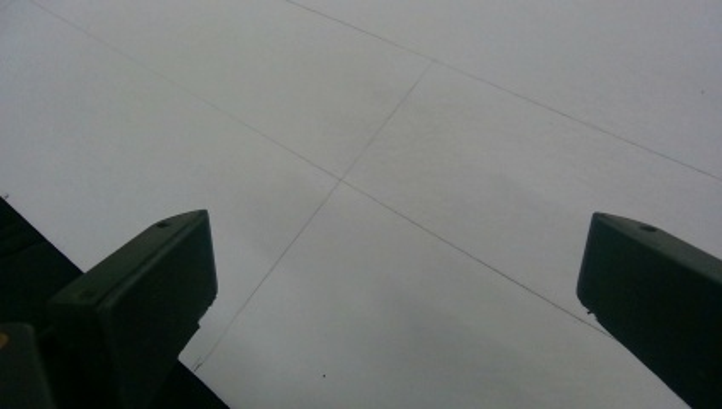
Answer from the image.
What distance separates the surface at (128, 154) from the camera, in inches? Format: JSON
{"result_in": 8.3}
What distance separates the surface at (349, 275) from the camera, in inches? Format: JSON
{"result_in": 6.7}
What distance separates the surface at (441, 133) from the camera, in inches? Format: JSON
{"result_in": 7.7}
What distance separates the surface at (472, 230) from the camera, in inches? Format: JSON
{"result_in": 6.8}
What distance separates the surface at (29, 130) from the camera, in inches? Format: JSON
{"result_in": 8.9}
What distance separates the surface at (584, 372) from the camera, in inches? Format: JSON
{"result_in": 5.7}
